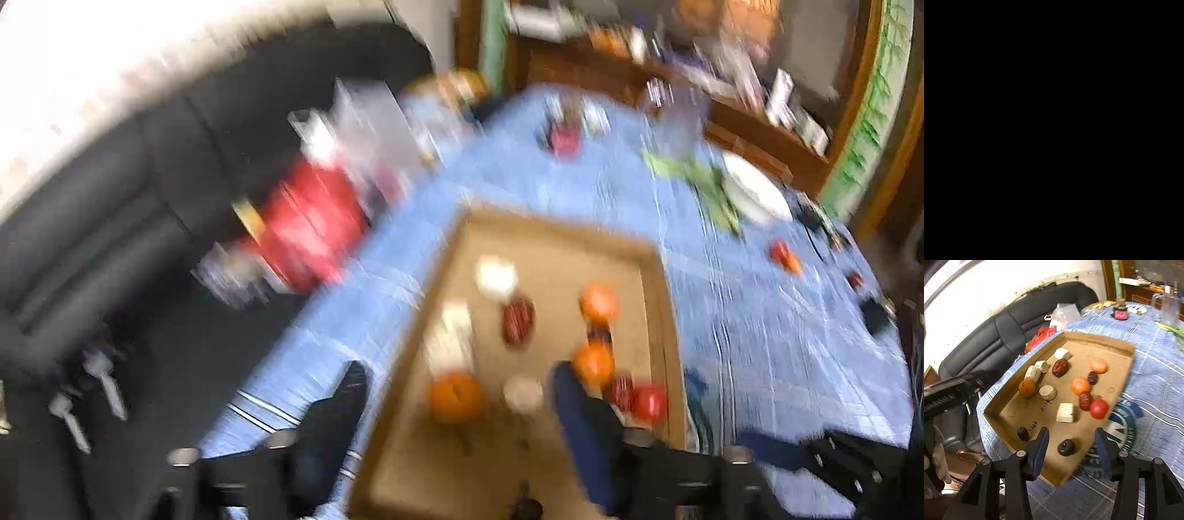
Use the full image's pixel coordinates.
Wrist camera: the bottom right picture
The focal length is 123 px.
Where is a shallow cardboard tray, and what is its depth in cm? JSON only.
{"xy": [1125, 354], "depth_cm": 25.8}
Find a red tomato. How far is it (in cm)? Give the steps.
Position in the image: (1099, 409)
Endpoints: (1093, 417), (1104, 400)
Size in pixels = sqrt((1104 - 1093)**2 + (417 - 400)**2) = 20 px
Actual size ~ 3.2 cm
Distance from the camera = focal length * actual size / size in pixels = 123 * 3.2 / 20 = 19.7 cm
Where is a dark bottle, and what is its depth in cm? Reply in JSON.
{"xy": [1121, 311], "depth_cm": 33.9}
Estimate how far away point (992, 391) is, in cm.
26.9
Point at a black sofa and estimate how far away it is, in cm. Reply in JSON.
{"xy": [993, 326], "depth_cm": 74.5}
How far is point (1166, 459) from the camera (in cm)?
13.3
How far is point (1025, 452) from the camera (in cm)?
7.3
